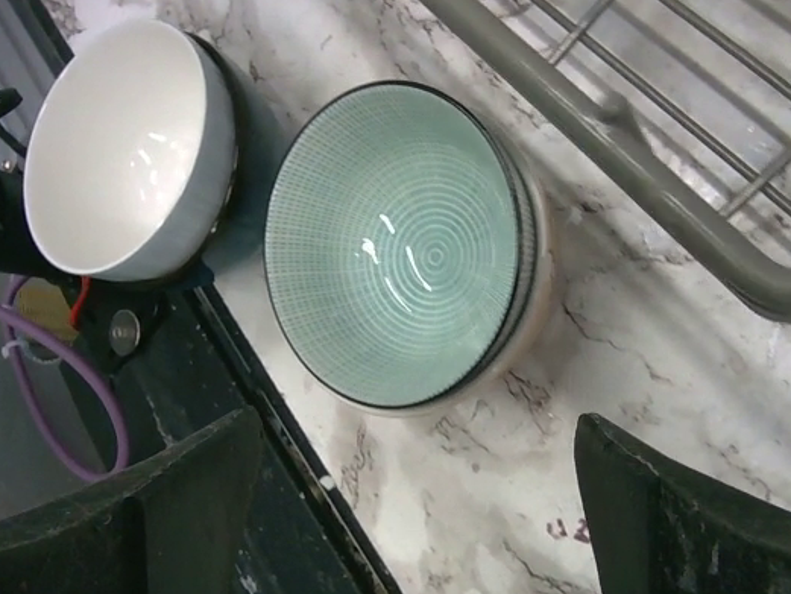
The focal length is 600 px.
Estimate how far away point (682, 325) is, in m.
0.23
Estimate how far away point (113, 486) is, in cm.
9.7
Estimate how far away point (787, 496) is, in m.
0.21
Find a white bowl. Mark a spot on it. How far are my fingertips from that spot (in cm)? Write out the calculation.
Where the fingertips would meet: pixel (414, 429), depth ≈ 14.9 cm
White bowl: pixel (131, 148), depth ≈ 30.4 cm
Forward = object depth - fingertip depth = 30.4 - 14.9 = 15.5 cm
Right of the fingertips ≈ -15.2 cm
Down from the fingertips ≈ -12.4 cm
Straight-line distance = sqrt(forward^2 + right^2 + down^2) = sqrt(15.5^2 + (-15.2)^2 + (-12.4)^2) = 25.0 cm
